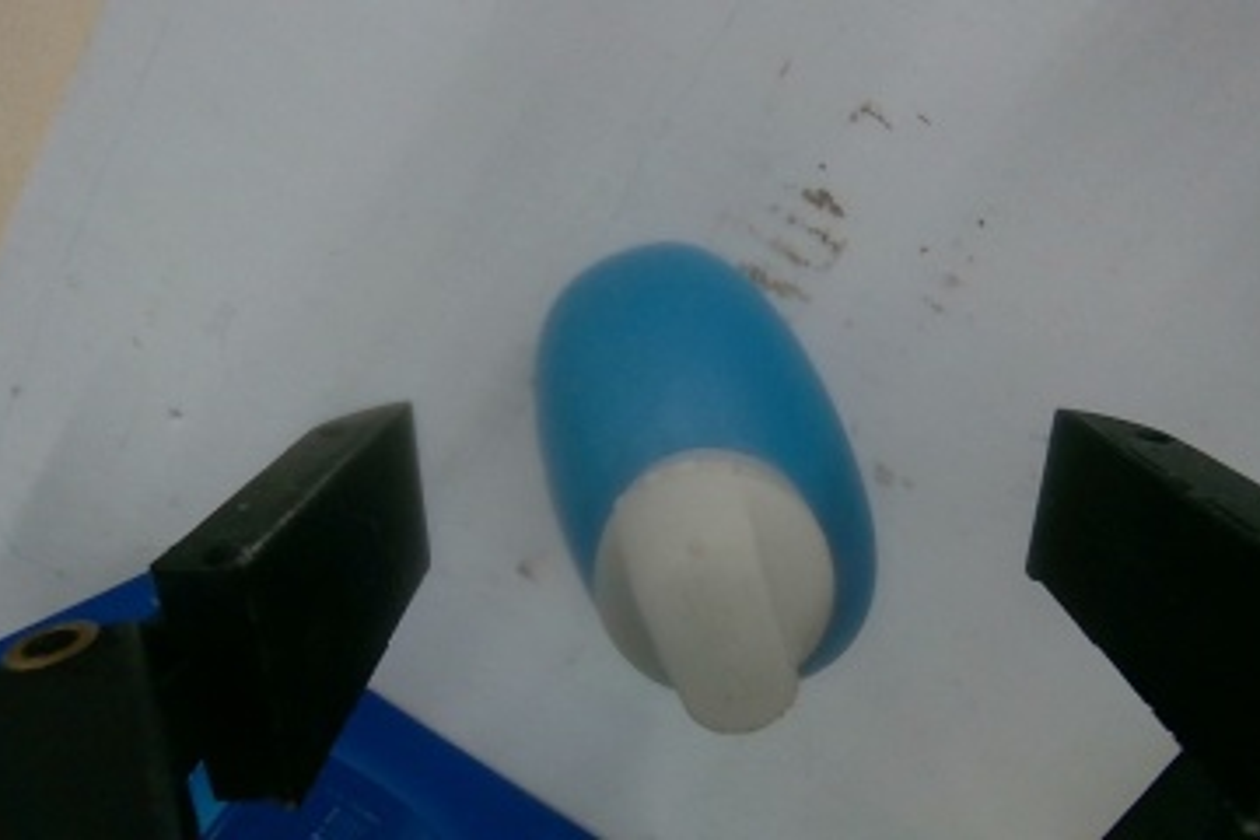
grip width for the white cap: 3.2 centimetres
